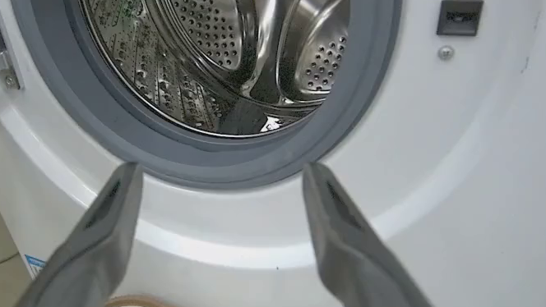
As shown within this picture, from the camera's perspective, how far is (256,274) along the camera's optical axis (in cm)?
40.3

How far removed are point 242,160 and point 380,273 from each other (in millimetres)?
294

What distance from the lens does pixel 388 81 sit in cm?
29.1

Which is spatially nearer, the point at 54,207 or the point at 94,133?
the point at 94,133

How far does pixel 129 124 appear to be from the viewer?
16.69 inches

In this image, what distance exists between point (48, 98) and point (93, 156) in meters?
0.077

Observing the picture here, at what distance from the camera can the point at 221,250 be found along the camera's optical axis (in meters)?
0.420

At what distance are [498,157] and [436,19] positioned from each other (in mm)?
96

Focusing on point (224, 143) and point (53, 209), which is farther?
point (53, 209)

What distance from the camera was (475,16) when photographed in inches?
9.95

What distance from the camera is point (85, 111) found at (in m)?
0.395

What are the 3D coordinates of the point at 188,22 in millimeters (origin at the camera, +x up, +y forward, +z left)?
(219, 664, 140)

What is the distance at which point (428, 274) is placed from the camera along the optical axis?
1.113 feet

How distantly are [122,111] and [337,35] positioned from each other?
36.5cm

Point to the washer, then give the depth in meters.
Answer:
(471, 187), 0.292 meters

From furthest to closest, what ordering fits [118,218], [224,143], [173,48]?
[173,48] > [224,143] > [118,218]

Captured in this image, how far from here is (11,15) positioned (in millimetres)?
362

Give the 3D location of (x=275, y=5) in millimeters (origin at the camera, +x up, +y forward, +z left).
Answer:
(240, 662, -4)
